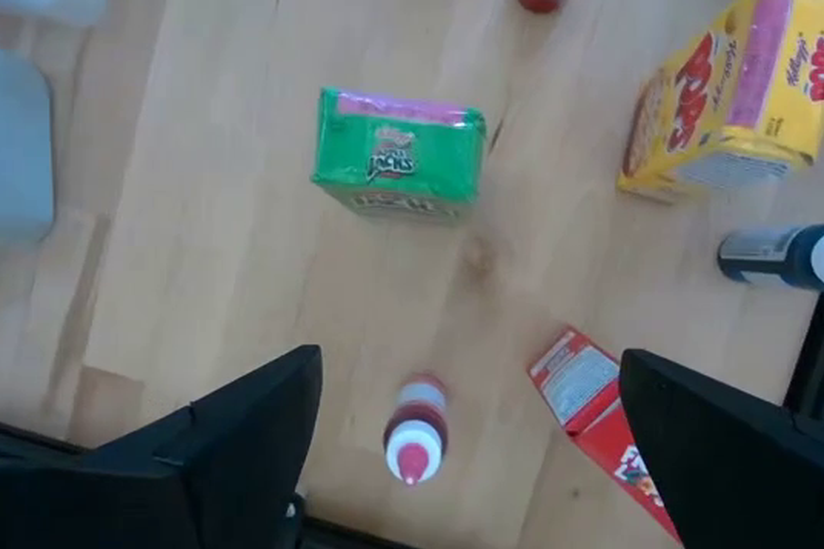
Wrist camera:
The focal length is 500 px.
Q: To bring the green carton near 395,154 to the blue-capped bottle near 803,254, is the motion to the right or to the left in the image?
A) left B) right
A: B)
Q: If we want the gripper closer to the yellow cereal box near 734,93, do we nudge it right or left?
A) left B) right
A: B)
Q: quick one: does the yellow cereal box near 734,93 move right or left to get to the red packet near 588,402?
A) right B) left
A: B)
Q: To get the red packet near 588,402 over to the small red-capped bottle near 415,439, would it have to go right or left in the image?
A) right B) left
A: B)
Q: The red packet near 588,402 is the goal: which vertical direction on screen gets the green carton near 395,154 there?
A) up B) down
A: B)
